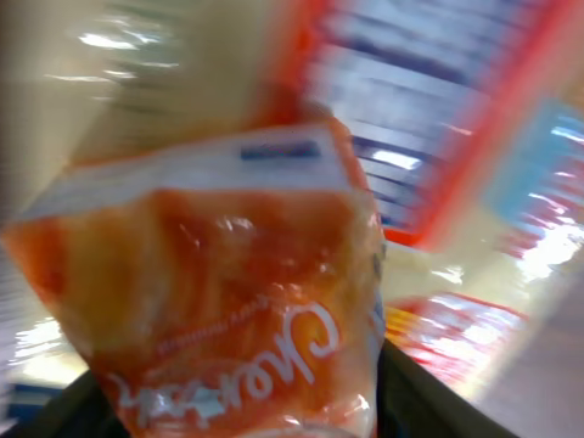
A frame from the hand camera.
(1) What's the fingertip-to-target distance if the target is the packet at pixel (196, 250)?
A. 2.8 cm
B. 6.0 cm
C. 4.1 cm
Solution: C. 4.1 cm
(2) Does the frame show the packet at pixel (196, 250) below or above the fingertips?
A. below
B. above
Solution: B. above
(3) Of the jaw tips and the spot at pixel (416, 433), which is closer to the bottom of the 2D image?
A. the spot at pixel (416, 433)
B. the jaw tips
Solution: A. the spot at pixel (416, 433)
